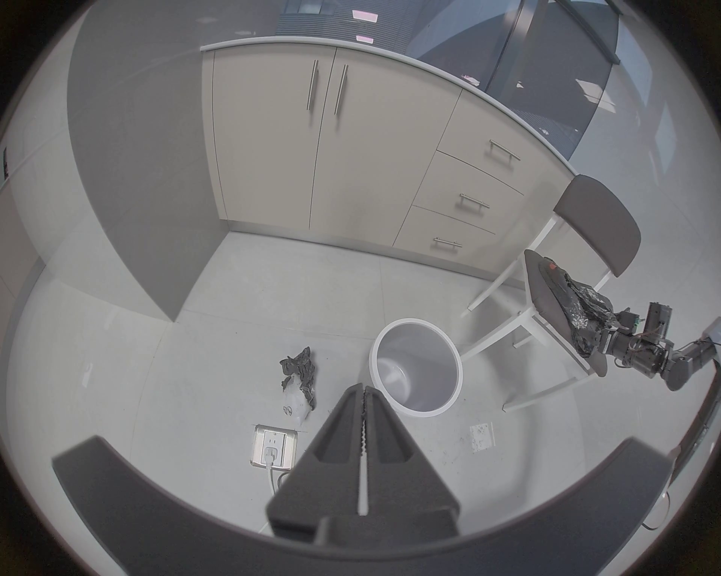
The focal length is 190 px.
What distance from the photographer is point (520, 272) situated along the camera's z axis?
100.6 cm

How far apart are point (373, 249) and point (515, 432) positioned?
3.484 ft

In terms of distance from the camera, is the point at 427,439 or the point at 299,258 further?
the point at 299,258

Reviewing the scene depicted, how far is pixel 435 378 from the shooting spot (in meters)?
0.486

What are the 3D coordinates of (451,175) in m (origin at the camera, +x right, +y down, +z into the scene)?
(0.328, -0.405, 0.595)

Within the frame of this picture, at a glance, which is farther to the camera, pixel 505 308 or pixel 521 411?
pixel 505 308

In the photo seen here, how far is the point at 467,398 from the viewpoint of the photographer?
24.29 inches

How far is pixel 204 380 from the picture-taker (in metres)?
0.451

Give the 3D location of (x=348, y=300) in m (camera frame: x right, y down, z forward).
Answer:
(-0.044, 0.045, 0.768)

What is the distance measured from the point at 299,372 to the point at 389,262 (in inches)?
27.08

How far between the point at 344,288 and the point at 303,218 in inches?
13.09

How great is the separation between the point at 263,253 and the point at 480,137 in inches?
37.49

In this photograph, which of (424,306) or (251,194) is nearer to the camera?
(251,194)

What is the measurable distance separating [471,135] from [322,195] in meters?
0.563

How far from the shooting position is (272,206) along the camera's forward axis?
69.7cm

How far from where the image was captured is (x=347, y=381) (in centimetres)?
57.5

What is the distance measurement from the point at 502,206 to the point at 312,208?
78.6 centimetres

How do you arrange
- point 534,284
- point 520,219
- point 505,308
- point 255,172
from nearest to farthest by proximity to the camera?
point 534,284 → point 255,172 → point 520,219 → point 505,308

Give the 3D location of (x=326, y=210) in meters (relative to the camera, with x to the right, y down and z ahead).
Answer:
(-0.130, -0.306, 0.725)

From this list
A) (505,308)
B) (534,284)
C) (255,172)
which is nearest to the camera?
(534,284)

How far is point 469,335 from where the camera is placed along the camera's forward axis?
0.806 m

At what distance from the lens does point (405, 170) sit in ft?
1.960

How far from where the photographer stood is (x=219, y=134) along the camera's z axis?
0.454 m
